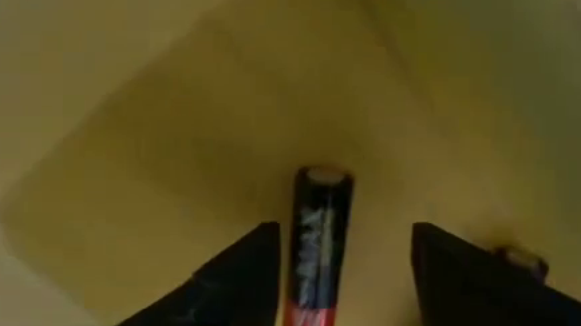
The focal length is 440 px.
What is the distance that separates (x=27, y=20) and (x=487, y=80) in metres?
0.113

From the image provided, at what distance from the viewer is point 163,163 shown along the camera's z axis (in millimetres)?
114

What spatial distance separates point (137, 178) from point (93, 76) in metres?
0.028

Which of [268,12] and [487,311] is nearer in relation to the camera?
[487,311]

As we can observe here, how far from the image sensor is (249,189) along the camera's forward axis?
0.118 meters

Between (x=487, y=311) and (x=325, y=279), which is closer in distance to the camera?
(x=487, y=311)

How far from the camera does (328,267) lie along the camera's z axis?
11.8cm

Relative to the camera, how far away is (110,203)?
117 mm

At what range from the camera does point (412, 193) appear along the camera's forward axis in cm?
12.1

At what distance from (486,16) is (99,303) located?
13.1 centimetres

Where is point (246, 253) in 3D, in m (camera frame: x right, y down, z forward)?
(-0.008, 0.018, 0.085)

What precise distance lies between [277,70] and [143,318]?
0.220 ft

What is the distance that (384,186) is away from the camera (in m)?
0.120

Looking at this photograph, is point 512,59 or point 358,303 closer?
point 512,59

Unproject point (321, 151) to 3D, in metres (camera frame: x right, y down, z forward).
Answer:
(0.008, -0.003, 0.115)

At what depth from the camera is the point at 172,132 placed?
11.2 centimetres

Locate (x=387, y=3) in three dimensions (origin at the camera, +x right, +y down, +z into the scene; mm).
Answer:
(23, -39, 104)

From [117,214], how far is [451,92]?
0.095 metres

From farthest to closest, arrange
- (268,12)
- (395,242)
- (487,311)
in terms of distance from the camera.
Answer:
(395,242), (268,12), (487,311)

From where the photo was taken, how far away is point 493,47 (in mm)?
109

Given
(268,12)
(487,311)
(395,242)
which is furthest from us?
(395,242)

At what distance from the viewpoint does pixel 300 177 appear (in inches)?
4.55

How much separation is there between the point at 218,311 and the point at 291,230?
5.9cm
